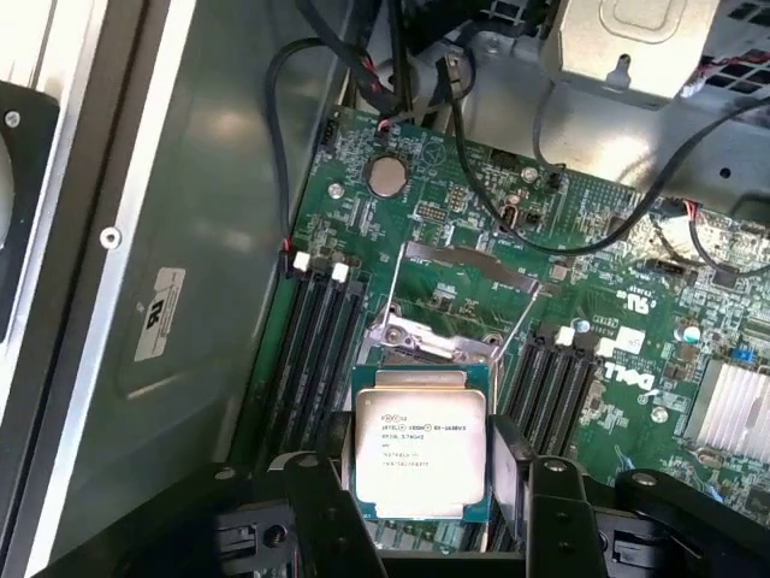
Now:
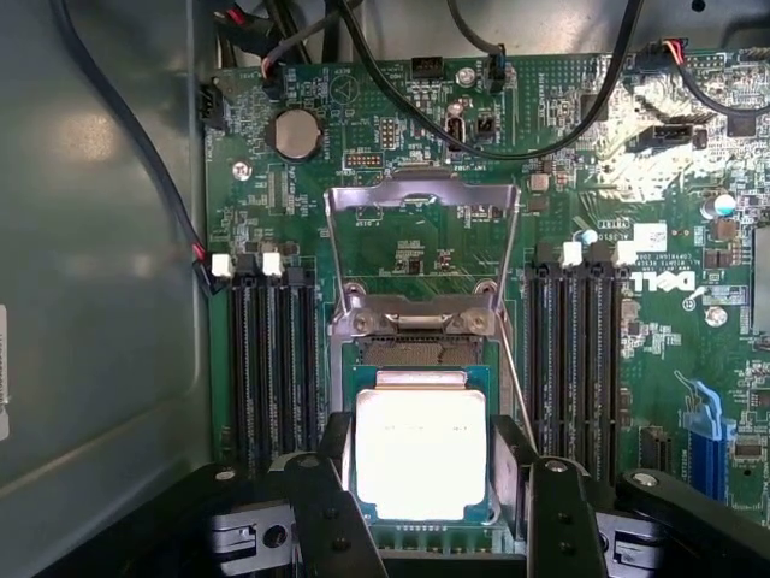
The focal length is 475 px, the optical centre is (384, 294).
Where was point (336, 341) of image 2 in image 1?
[367, 342]
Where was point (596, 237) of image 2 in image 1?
[588, 328]
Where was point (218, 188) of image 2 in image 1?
[313, 197]
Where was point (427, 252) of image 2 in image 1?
[458, 298]
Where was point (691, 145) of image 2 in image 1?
[682, 280]
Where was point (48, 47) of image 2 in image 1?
[255, 100]
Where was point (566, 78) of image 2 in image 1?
[605, 199]
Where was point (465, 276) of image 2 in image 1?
[480, 325]
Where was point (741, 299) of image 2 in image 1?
[683, 408]
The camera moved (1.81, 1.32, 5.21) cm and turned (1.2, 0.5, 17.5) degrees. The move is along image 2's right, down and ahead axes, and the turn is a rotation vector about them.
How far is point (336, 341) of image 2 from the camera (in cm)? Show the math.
Same point in image 1: (367, 342)
Lens distortion: small
Without the rotation = (367, 342) rotated by (-1.2, -0.5, -17.5) degrees = (380, 355)
Disparity in x = 380 - 336 = 44 px
Pixels from centre = 380 - 384 = -4 px
Depth = (focal length * move right - pixels from centre * move ahead) / disparity = (475 * 1.81 - (-4) * 5.21) / 44 = (859.75 - (-20.84)) / 44 = 880.59 / 44 = 20.0 cm
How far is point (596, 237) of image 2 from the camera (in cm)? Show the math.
Same point in image 1: (588, 328)
Lens distortion: small
Without the rotation = (588, 328) rotated by (-1.2, -0.5, -17.5) degrees = (586, 276)
Disparity in y = 276 - 237 = 39 px
Pixels from centre = 276 - 294 = -18 px
Depth = (focal length * move down - pixels from centre * move ahead) / disparity = (475 * 1.32 - (-18) * 5.21) / 39 = (627 - (-93.78)) / 39 = 720.78 / 39 = 18.5 cm
